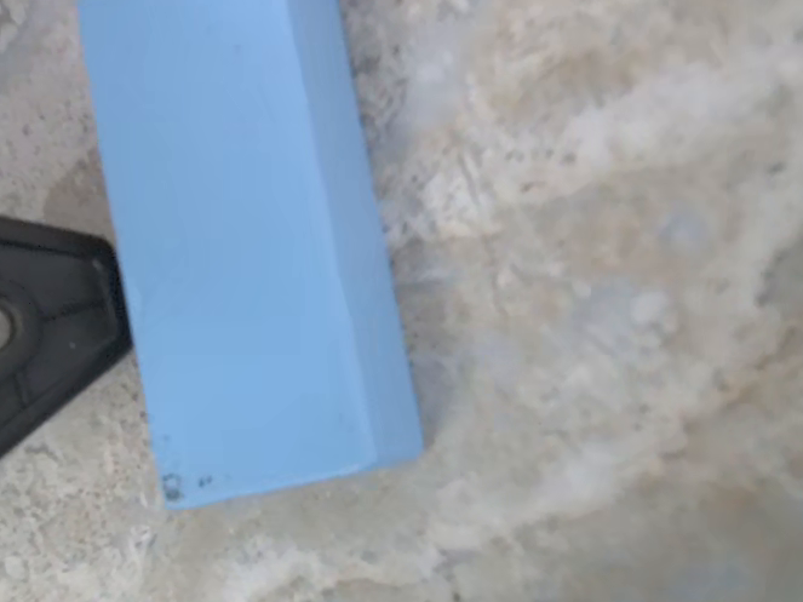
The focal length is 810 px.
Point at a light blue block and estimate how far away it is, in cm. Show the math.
Location: (213, 41)
Edges: (112, 212), (367, 162)
Size in pixels = sqrt((367 - 112)^2 + (212 - 162)^2) = 260 px
Actual size: about 3.1 cm
Distance from the camera = focal length * actual size / size in pixels = 810 * 3.1 / 260 = 9.7 cm
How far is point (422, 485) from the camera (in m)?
0.10
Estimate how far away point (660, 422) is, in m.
0.08
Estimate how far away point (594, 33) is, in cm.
8.3
